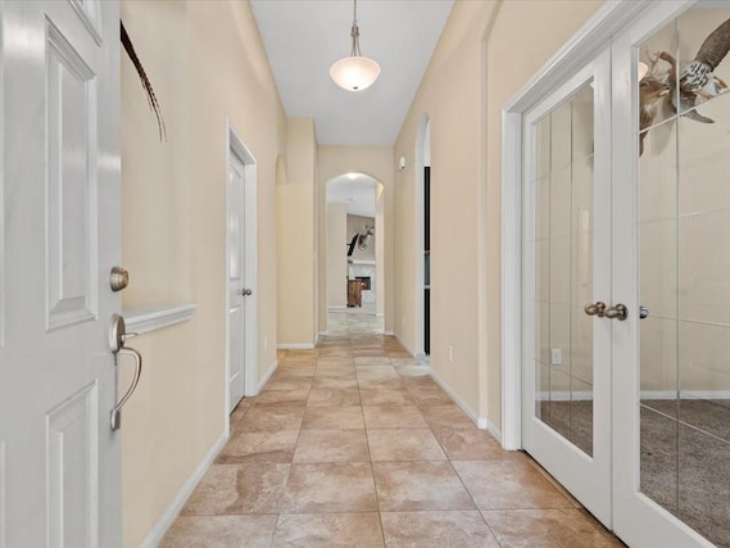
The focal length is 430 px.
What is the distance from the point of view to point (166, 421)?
5.57 feet

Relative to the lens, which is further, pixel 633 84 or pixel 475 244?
pixel 475 244

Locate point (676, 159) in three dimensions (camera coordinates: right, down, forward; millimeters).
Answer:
(1014, -372, 1423)

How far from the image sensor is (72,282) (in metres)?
0.73

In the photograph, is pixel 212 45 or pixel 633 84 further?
pixel 212 45

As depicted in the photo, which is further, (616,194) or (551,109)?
(551,109)

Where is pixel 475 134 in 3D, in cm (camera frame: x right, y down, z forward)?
(74, -94, 290)

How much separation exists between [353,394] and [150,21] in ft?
9.52

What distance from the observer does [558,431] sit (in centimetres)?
212

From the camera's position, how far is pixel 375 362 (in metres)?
4.90

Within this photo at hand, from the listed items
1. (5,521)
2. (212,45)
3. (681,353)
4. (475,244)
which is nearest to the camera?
(5,521)

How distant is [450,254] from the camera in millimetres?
3516

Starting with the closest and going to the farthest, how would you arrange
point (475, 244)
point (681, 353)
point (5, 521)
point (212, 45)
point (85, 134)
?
point (5, 521), point (85, 134), point (681, 353), point (212, 45), point (475, 244)

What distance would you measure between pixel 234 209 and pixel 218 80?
99cm

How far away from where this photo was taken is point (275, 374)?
433cm

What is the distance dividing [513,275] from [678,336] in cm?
107

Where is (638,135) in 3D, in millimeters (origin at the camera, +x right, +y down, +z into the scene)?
(981, -498, 1566)

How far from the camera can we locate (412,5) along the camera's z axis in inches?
128

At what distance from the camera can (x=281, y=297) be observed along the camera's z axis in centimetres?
567

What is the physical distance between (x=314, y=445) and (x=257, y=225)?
1.93 meters

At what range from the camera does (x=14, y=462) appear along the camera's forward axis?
0.56m

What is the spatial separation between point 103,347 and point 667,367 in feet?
5.52

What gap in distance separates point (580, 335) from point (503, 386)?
680 millimetres
